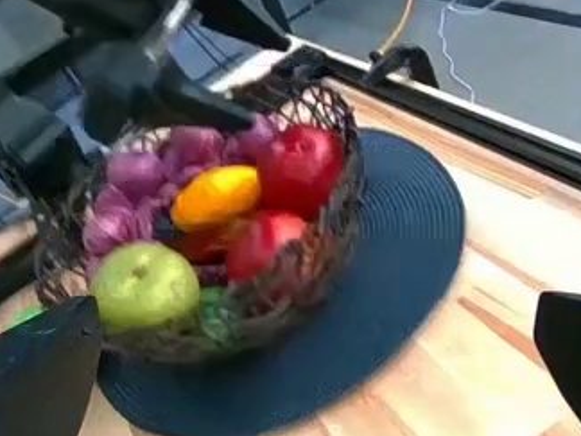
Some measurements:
1. depth from camera for the surface at <122, 234>
Approx. 0.503 metres.
2. I want to know how far the surface at <289, 9> is from the camera.
Approx. 3.315 metres.
3. Would the surface at <560, 332> be farther from the viewpoint than the surface at <474, 60>?
No.
4. From this vantage point, how far off is the surface at <488, 51>?
Approx. 2.237 metres.
5. The surface at <375, 156> from the surface at <160, 169>, distance?
Approx. 0.214 metres.
